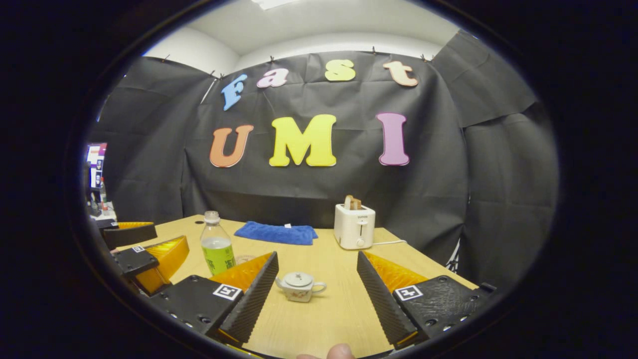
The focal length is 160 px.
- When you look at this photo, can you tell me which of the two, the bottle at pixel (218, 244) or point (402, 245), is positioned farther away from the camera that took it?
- point (402, 245)
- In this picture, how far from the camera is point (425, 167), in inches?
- roughly 28.7 inches
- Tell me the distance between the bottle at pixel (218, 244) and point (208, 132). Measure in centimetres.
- roughly 126.4 centimetres
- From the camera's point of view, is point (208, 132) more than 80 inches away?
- no
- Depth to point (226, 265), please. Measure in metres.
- roughly 0.226 metres
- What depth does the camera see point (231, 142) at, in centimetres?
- roughly 96.5 centimetres
